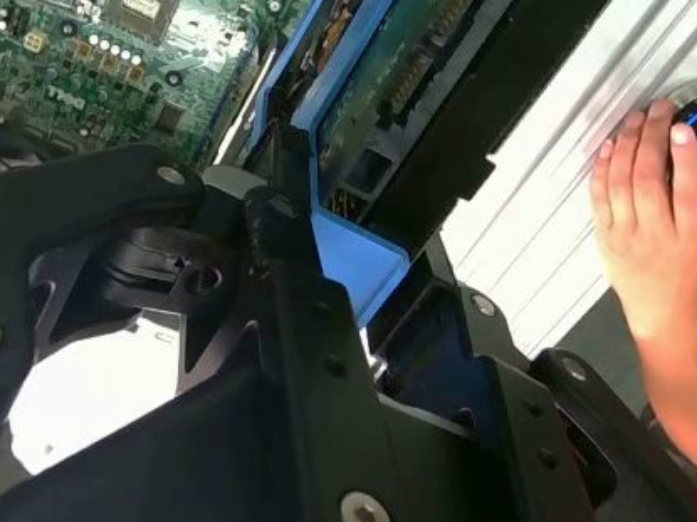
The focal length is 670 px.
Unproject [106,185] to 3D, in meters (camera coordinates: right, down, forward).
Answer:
(-0.037, -0.011, 0.098)

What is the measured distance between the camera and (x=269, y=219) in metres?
0.113

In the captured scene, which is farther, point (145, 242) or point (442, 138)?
point (442, 138)

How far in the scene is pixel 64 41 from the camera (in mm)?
425

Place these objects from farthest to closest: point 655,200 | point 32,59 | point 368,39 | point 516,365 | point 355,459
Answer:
point 655,200 → point 32,59 → point 368,39 → point 516,365 → point 355,459

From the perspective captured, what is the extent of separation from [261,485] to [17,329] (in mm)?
32

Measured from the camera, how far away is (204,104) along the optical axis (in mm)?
462

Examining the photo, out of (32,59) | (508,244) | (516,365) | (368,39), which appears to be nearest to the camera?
(516,365)

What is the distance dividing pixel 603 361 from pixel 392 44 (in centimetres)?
169.3

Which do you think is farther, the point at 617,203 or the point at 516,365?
the point at 617,203

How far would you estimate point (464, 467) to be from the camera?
91 mm

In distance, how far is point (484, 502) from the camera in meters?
0.088

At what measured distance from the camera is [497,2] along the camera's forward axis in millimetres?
114

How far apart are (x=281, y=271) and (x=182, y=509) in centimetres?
3.9

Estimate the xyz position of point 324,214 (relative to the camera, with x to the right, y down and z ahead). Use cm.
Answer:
(-0.5, -0.9, 12.4)

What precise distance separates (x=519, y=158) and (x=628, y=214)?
9.3 cm

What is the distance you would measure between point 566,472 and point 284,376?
0.040 metres

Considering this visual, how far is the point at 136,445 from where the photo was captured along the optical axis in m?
0.071

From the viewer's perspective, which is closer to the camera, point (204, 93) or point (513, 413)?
point (513, 413)

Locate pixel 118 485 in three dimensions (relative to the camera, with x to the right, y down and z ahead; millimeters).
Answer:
(-23, 23, 66)

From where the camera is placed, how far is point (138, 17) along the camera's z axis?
0.420 m

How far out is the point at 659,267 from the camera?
54.3cm

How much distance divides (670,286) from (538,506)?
52.3 centimetres
